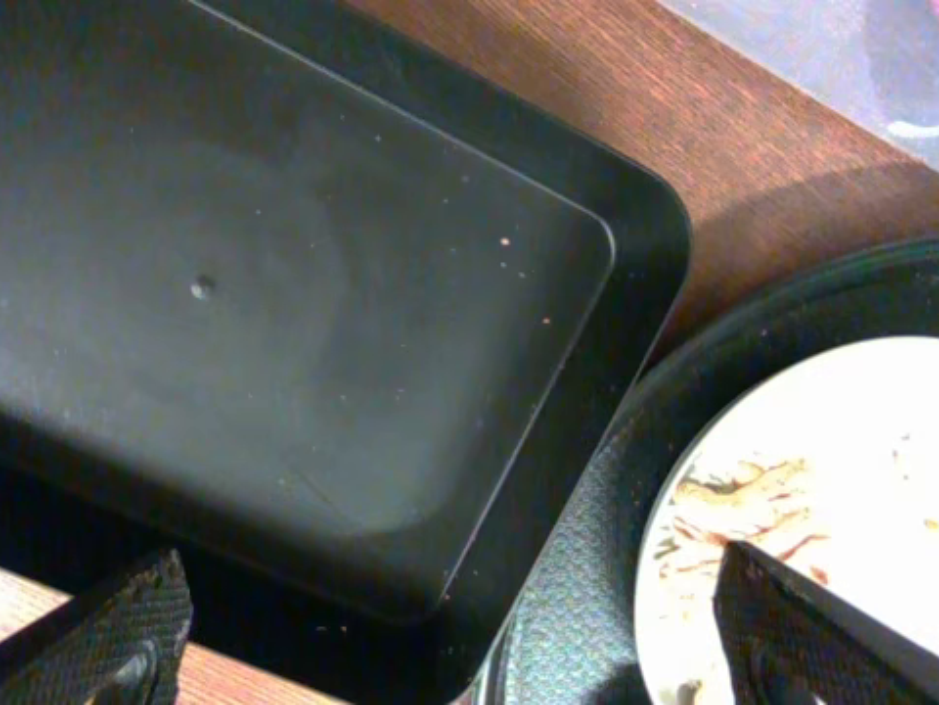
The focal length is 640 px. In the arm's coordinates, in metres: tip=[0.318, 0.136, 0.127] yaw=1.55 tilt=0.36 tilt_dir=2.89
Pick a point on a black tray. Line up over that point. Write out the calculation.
Black tray: pixel (253, 286)
Spot straight below the gripper: (422, 409)
Error right in the image ~ -0.058 m
Error up in the image ~ 0.043 m
Image right, in the arm's axes = (cos(yaw), sin(yaw)) = (cos(1.55), sin(1.55)) = (0.021, 1.000)
Image up, in the arm's axes = (-sin(yaw), cos(yaw)) = (-1.000, 0.021)
Move = error right * image right + error up * image up = -0.058 * (0.021, 1.000) + 0.043 * (-1.000, 0.021) = (-0.044, -0.057) m
Goal = tip + move = (0.318, 0.136) + (-0.044, -0.057) = (0.274, 0.079) m
Length of the move = sqrt((-0.044)**2 + (-0.057)**2) = 0.072 m
Lined up already (within 0.02 m)? 0.072 >= 0.02, so no
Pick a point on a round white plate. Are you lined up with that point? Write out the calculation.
Round white plate: pixel (932, 437)
Spot straight below the gripper: (422, 409)
Error right in the image ~ 0.197 m
Error up in the image ~ -0.012 m
Image right, in the arm's axes = (cos(yaw), sin(yaw)) = (cos(1.55), sin(1.55)) = (0.021, 1.000)
Image up, in the arm's axes = (-sin(yaw), cos(yaw)) = (-1.000, 0.021)
Move = error right * image right + error up * image up = 0.197 * (0.021, 1.000) + (-0.012) * (-1.000, 0.021) = (0.016, 0.197) m
Goal = tip + move = (0.318, 0.136) + (0.016, 0.197) = (0.334, 0.333) m
Length of the move = sqrt(0.016**2 + 0.197**2) = 0.198 m
Lined up (within 0.02 m)? 0.198 >= 0.02, so no
